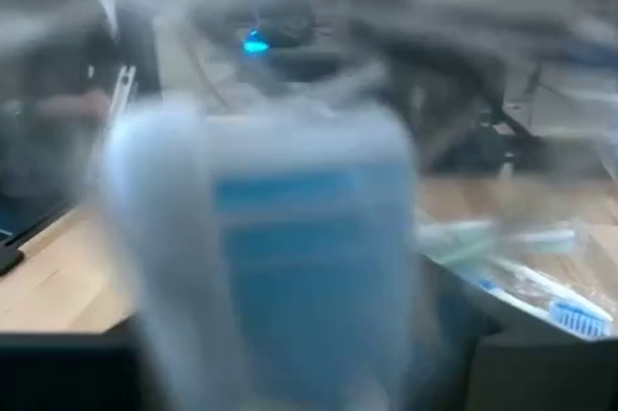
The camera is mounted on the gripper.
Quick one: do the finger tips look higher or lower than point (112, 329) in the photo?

higher

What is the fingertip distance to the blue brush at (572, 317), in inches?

about 8.5 in

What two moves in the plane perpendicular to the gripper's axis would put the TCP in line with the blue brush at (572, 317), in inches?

6.3 in to the right, 4.1 in down

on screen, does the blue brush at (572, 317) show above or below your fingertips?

below

